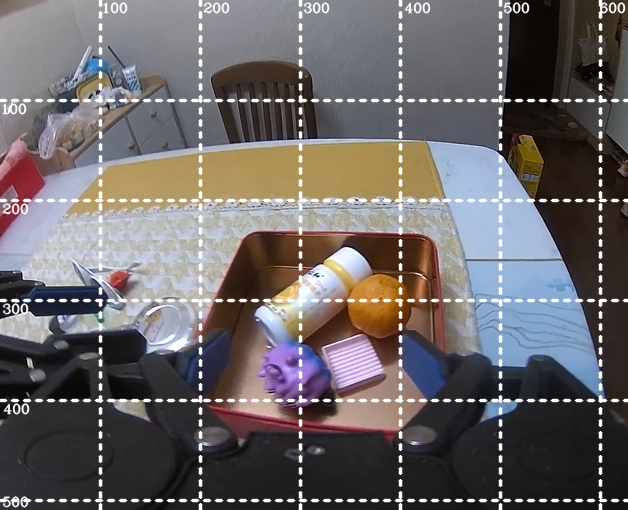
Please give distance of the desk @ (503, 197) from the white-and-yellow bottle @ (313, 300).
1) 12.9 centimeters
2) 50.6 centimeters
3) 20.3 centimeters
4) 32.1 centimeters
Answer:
4) 32.1 centimeters
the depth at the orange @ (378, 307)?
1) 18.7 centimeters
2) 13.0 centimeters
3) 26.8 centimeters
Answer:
3) 26.8 centimeters
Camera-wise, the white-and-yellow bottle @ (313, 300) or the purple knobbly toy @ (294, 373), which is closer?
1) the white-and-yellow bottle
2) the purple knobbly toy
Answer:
2) the purple knobbly toy
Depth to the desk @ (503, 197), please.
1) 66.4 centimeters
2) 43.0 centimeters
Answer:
2) 43.0 centimeters
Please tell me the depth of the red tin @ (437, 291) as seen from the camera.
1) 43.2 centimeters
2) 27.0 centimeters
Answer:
2) 27.0 centimeters
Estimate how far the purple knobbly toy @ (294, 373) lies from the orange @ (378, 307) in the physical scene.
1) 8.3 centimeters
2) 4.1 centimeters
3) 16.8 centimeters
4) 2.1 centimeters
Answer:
1) 8.3 centimeters
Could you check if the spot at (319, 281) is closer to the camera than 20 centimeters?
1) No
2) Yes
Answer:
1) No
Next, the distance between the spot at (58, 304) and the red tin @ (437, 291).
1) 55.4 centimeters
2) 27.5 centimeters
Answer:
2) 27.5 centimeters
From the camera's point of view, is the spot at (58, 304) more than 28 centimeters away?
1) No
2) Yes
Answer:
1) No
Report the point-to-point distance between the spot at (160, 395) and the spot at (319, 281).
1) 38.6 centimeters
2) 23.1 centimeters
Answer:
2) 23.1 centimeters
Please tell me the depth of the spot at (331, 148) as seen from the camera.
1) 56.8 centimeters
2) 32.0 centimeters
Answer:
1) 56.8 centimeters
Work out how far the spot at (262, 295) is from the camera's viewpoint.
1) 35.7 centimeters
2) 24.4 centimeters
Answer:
1) 35.7 centimeters
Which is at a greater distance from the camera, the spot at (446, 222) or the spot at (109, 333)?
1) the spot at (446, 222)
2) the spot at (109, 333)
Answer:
1) the spot at (446, 222)
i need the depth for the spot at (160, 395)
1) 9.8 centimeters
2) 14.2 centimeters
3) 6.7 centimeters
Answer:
3) 6.7 centimeters
